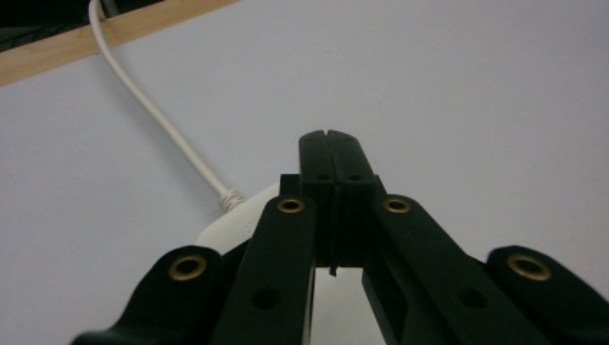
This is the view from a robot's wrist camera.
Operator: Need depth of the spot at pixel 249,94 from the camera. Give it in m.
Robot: 0.259 m
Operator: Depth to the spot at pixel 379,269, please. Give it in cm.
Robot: 7.6 cm
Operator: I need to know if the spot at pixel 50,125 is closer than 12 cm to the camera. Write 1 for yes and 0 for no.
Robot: 0
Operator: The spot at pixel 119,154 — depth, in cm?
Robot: 21.9 cm
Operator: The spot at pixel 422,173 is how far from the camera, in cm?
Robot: 20.8 cm
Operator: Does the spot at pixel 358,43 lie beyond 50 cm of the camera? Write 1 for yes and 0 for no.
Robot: 0
